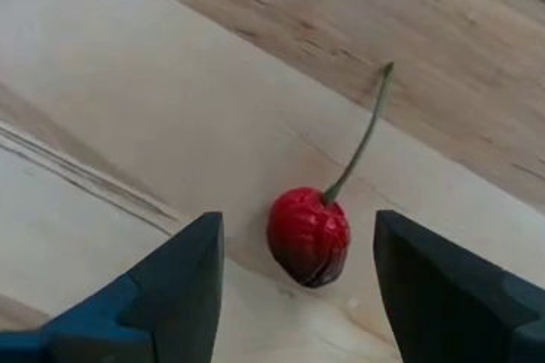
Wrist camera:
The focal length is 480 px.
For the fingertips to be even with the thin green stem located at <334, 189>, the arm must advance 0.8cm.
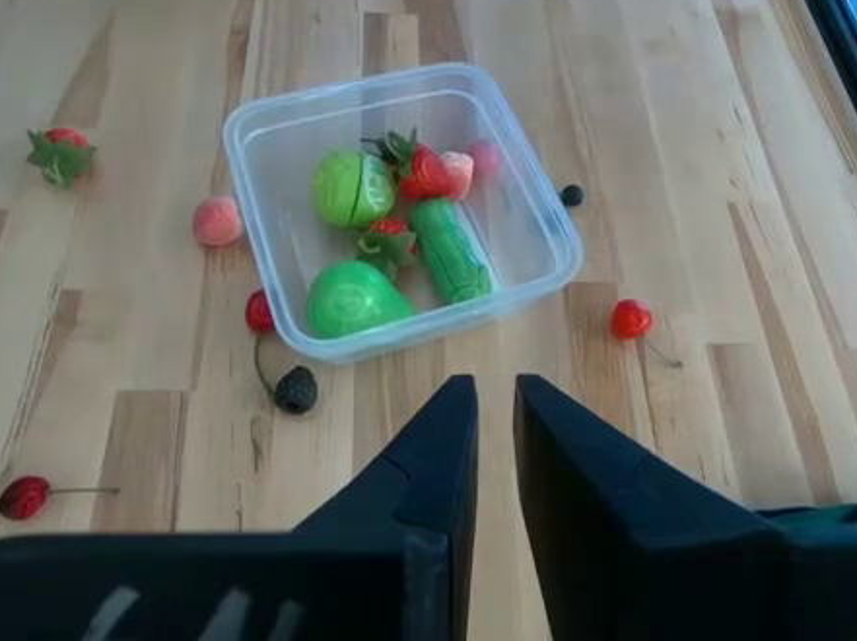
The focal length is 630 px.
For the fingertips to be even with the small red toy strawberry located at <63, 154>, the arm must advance 31.0cm.
